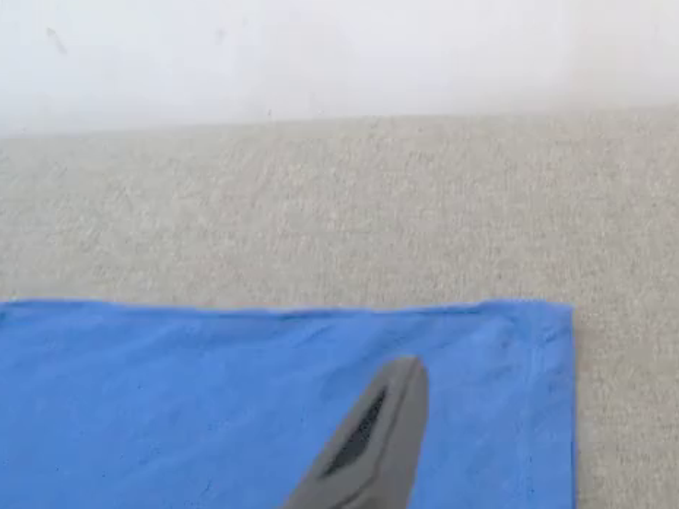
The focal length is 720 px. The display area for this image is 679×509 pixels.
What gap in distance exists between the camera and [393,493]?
0.285ft

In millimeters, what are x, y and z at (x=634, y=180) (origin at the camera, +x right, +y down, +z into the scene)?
(143, -38, 337)

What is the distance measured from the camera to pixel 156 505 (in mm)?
252

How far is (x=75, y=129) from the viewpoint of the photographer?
0.605m

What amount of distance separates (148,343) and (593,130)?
0.244 metres

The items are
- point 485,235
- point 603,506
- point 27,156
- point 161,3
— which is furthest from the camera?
point 161,3

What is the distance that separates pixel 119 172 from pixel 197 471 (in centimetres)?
20.2

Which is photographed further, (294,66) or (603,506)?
(294,66)

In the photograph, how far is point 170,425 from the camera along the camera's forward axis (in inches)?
10.74

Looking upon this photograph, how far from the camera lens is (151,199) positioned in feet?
1.269

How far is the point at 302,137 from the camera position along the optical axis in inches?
16.64

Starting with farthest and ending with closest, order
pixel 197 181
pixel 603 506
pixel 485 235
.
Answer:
pixel 197 181
pixel 485 235
pixel 603 506

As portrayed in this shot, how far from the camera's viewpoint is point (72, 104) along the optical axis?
590 mm

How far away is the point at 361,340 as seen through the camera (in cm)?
28.2

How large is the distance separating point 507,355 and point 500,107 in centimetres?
30.5

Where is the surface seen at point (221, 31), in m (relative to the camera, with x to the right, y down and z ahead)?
(-0.073, -0.147, 0.525)

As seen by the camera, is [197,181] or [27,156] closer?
[197,181]

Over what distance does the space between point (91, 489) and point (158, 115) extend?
371 millimetres

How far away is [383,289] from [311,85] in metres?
0.275

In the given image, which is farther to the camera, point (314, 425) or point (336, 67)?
point (336, 67)

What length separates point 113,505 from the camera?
25.5 cm

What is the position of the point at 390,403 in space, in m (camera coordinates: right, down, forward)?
(0.006, 0.019, 0.096)

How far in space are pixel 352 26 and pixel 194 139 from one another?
140 millimetres
